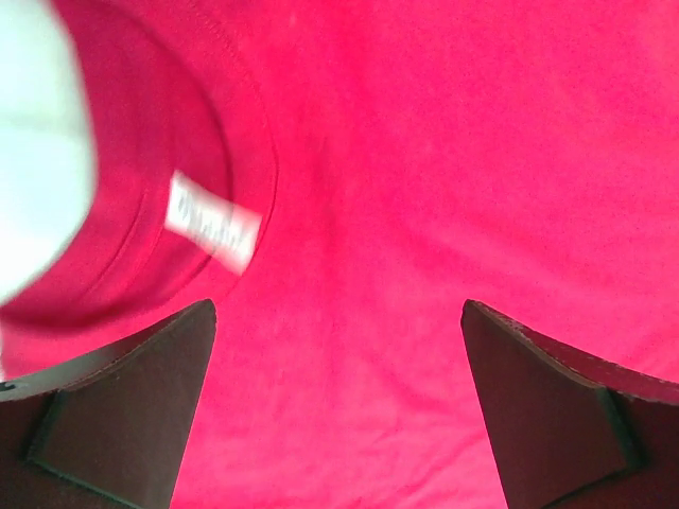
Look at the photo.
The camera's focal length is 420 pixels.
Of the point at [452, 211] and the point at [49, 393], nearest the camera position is the point at [49, 393].
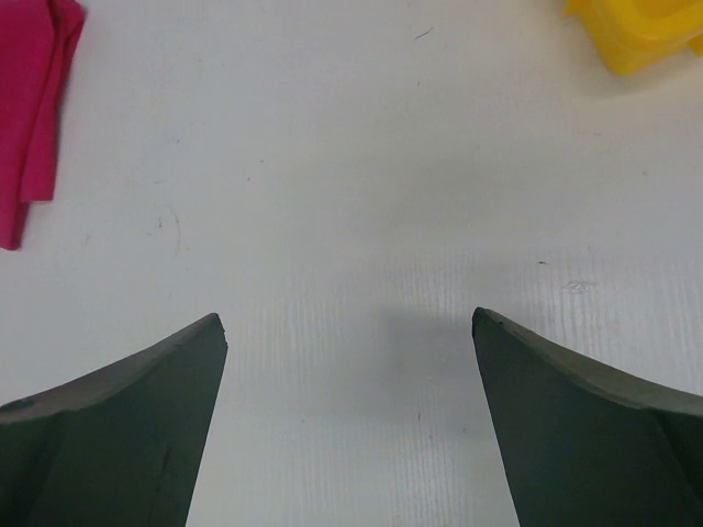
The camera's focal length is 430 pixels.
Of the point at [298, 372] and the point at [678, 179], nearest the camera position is the point at [678, 179].
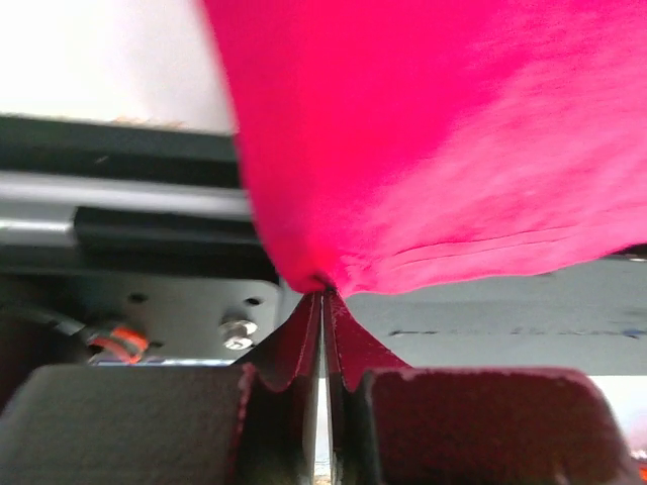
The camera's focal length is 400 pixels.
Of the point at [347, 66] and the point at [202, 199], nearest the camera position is the point at [347, 66].
